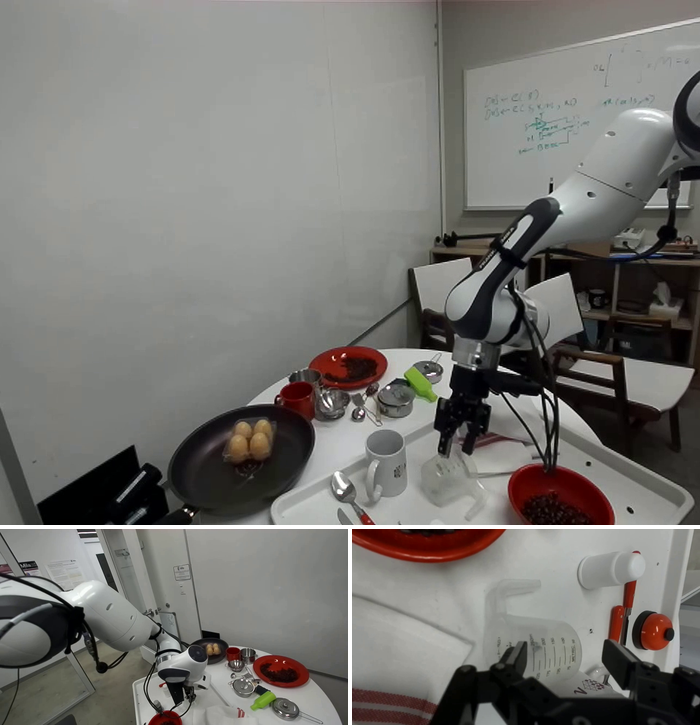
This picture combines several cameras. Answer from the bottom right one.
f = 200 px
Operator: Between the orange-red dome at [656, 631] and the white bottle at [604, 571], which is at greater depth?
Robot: the orange-red dome
